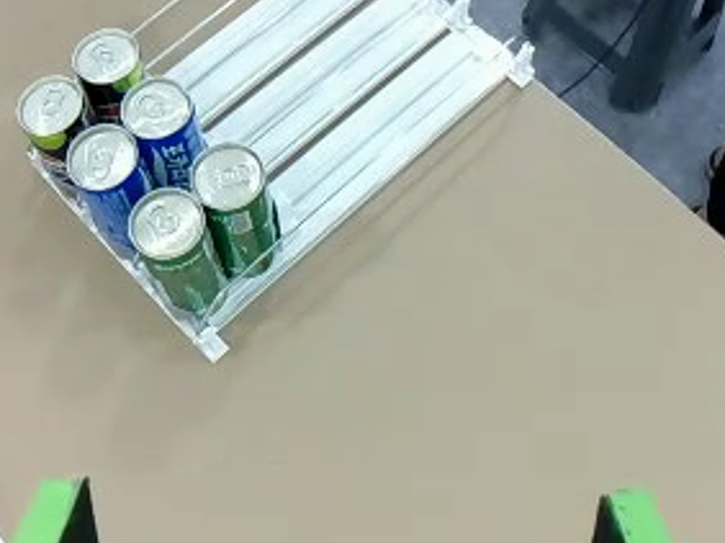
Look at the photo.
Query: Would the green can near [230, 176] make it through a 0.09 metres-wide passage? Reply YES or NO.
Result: YES
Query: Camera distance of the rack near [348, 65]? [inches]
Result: Approx. 31.8 inches
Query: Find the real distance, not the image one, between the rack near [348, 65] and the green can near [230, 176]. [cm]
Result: Approx. 23.6 centimetres
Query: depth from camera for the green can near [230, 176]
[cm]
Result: Approx. 61.9 centimetres
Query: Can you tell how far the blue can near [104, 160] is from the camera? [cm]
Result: Approx. 62.4 centimetres
